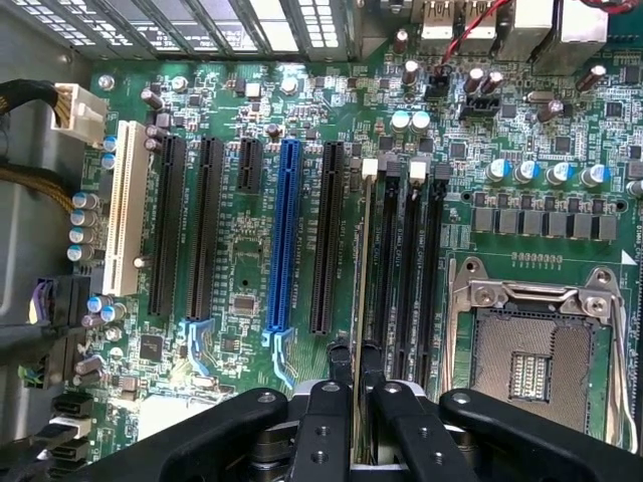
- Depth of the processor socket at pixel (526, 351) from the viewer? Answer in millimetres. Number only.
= 175
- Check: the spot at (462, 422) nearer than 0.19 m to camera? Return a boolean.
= true
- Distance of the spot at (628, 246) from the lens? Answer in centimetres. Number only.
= 17.2
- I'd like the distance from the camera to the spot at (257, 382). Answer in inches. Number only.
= 7.6
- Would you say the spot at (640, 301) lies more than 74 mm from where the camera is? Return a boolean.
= true
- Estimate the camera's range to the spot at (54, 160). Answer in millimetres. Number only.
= 202
